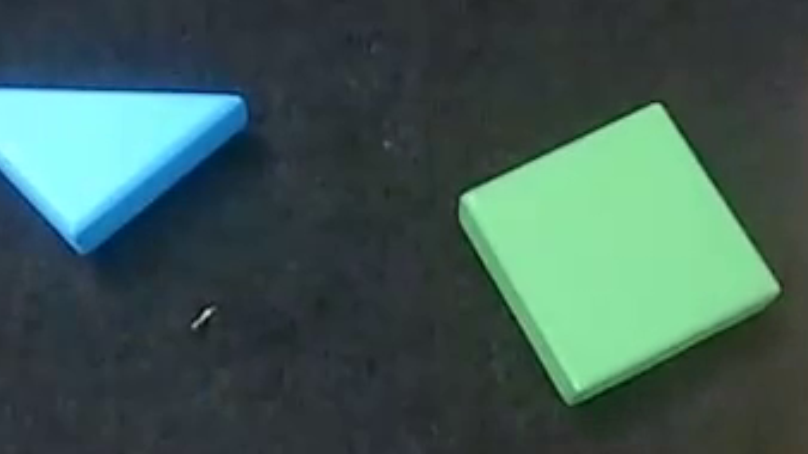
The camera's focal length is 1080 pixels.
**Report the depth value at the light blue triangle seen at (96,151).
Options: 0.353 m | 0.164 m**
0.164 m

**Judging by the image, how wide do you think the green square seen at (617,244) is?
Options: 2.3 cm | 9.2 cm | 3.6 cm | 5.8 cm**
3.6 cm

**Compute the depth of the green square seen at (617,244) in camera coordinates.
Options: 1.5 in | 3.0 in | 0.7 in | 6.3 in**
6.3 in

